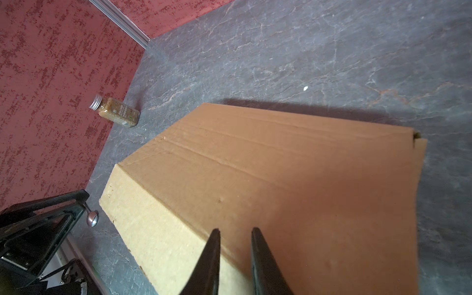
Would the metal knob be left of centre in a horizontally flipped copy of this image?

No

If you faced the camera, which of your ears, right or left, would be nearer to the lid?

Right

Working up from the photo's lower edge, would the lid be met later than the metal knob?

Yes

